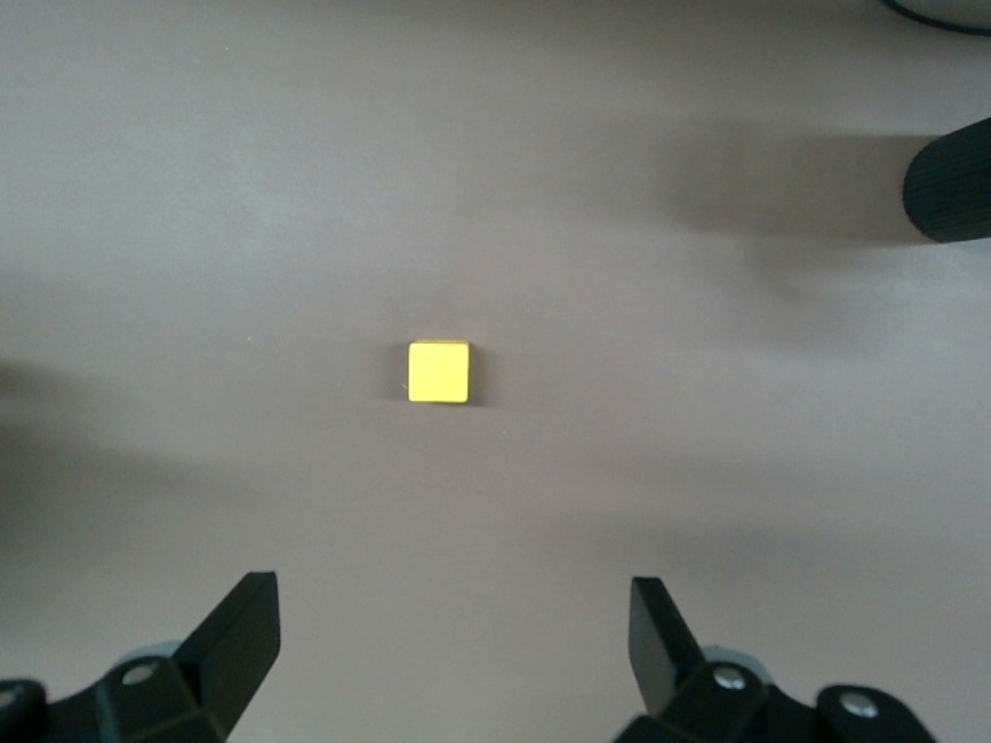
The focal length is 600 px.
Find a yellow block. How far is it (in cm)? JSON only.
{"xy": [438, 362], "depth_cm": 49.9}
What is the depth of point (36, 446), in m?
0.561
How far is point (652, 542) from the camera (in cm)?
57.0
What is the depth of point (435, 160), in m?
0.531
